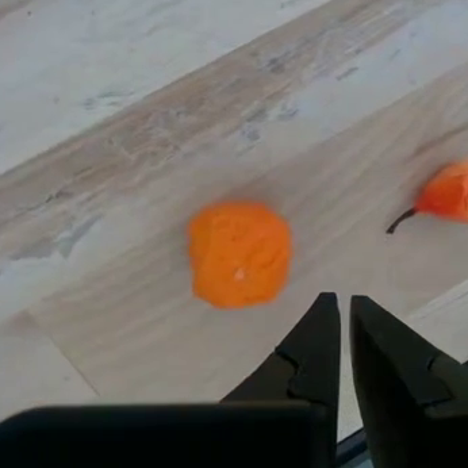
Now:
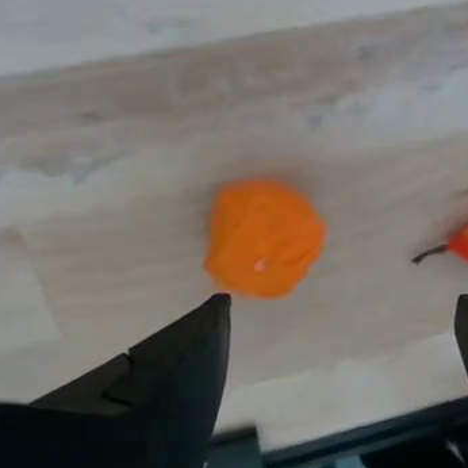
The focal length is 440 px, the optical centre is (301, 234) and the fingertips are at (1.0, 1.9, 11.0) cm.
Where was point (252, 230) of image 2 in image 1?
[221, 247]
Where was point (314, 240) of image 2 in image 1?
[282, 239]
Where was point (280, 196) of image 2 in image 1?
[240, 210]
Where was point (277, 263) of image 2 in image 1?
[254, 269]
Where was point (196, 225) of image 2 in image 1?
[178, 260]
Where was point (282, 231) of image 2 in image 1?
[247, 240]
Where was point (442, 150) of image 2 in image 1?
[378, 124]
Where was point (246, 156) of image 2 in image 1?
[203, 186]
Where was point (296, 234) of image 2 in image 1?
[262, 239]
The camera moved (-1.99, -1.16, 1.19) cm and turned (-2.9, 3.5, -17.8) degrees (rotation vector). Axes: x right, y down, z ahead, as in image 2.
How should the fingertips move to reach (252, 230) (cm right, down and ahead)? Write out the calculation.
Same point in image 1: (221, 247)
Lens distortion: small
Without the rotation = (221, 247) rotated by (2.9, -3.5, 17.8) degrees = (197, 195)
Disparity in x = 197 - 252 = -55 px
Pixels from centre = 197 - 301 = -104 px
Depth = (focal length · move right - pixels from centre · move ahead) / disparity = (440 · (-1.99) - (-104) · 1.19) / (-55) = (-875.6 - (-123.76)) / (-55) = -751.84 / (-55) = 13.7 cm
Right of the camera = (x - centre x) · depth / focal length = (252 - 301) · 13.7 / 440 = -1.5 cm
Down from the camera = (y - centre y) · depth / focal length = (230 - 234) · 13.7 / 440 = -0.1 cm
Offset = (right, down, depth) - fingertips = (-1.5, -0.1, 13.7) - (1.0, 1.9, 11.0) = (-2.5, -2.0, 2.7) cm
Between the fingers? no
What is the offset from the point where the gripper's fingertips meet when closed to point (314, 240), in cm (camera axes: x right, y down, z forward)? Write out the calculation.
Same point in image 1: (282, 239)
Lens distortion: small
Without the rotation = (282, 239) rotated by (2.9, -3.5, 17.8) degrees = (258, 207)
Disparity in x = 258 - 314 = -56 px
Pixels from centre = 258 - 301 = -43 px
Depth = (focal length · move right - pixels from centre · move ahead) / disparity = (440 · (-1.99) - (-43) · 1.19) / (-56) = (-875.6 - (-51.17)) / (-56) = -824.43 / (-56) = 14.7 cm
Right of the camera = (x - centre x) · depth / focal length = (314 - 301) · 14.7 / 440 = 0.4 cm
Down from the camera = (y - centre y) · depth / focal length = (240 - 234) · 14.7 / 440 = 0.2 cm
Offset = (right, down, depth) - fingertips = (0.4, 0.2, 14.7) - (1.0, 1.9, 11.0) = (-0.6, -1.7, 3.7) cm
Between the fingers? no
